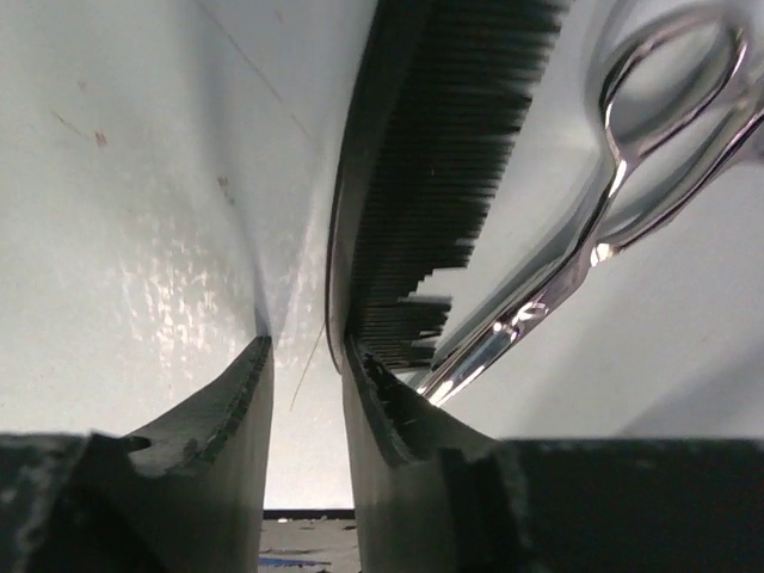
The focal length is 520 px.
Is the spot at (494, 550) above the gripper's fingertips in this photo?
No

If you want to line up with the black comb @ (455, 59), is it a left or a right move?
Right

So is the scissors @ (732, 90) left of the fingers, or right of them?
Right

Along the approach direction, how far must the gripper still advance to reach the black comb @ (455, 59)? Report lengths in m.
0.009 m

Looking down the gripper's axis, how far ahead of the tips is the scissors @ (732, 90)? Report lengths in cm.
1.3 cm

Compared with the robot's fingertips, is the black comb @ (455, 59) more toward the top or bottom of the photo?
Top

